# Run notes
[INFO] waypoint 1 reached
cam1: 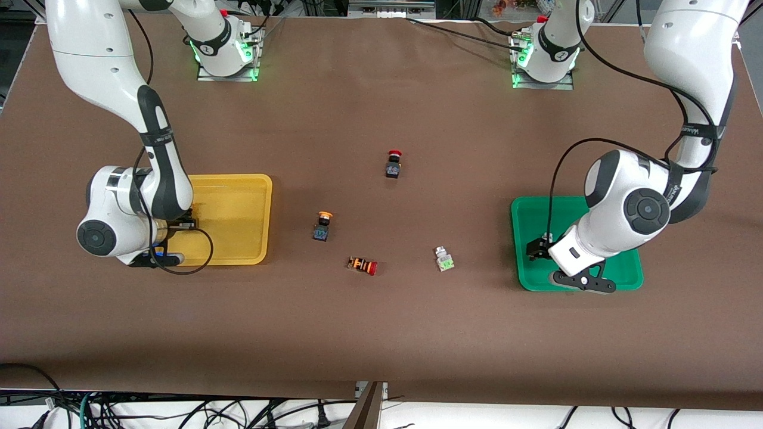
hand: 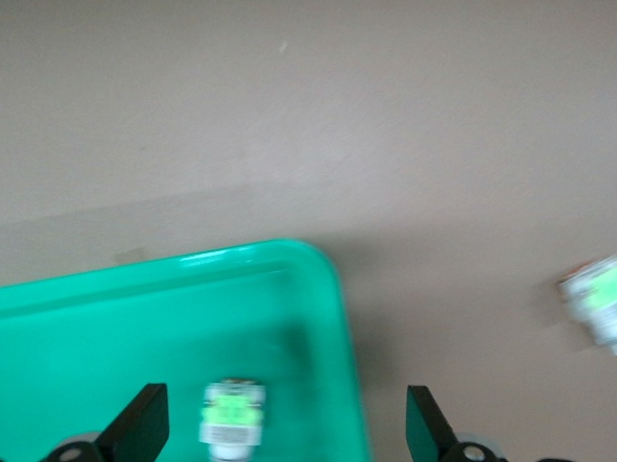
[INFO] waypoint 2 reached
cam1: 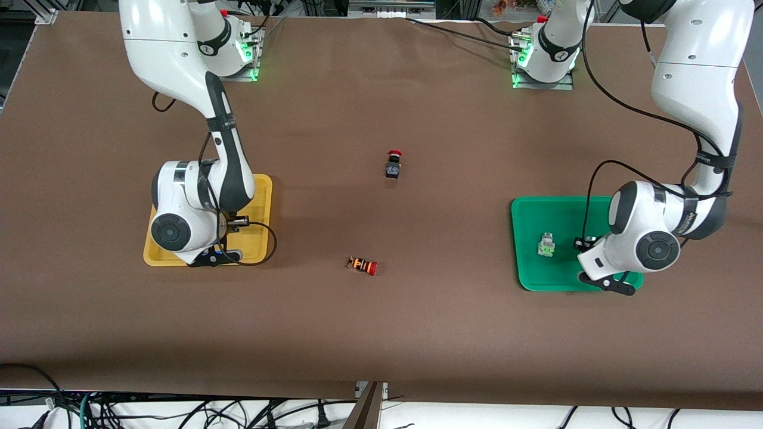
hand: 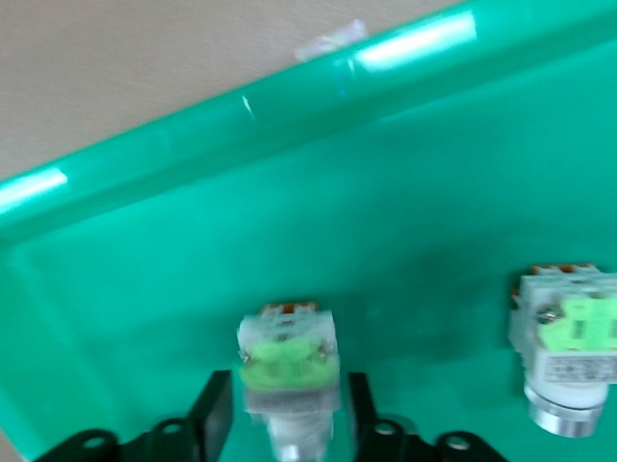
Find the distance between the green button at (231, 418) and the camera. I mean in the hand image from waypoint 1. 11.4 inches.
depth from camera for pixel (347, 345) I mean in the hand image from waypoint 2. 7.3 inches.
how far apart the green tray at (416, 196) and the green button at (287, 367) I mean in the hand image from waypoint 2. 3.2 inches.
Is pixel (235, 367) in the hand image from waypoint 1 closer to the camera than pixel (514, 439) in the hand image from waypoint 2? No.
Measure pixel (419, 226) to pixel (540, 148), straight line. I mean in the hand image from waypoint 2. 2.1 inches.
